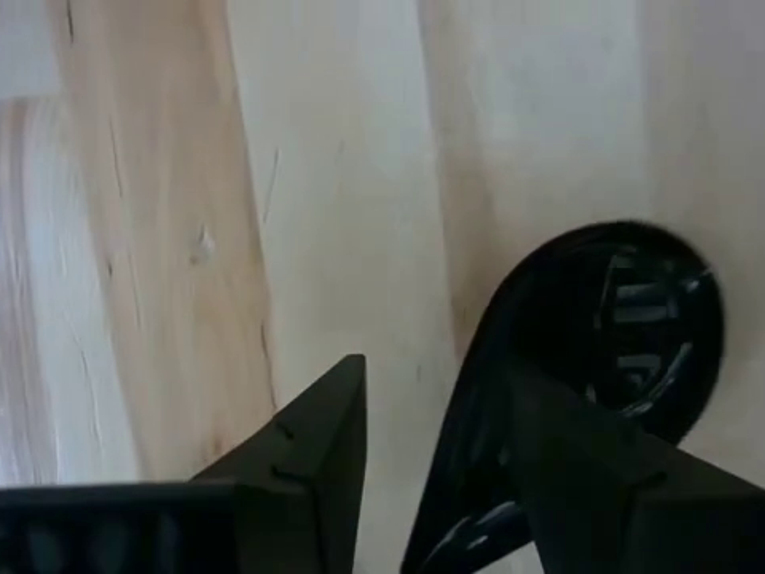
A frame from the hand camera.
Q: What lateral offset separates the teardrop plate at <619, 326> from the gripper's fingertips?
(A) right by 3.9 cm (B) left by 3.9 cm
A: A
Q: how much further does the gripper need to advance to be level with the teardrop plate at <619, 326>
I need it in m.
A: 0.006 m
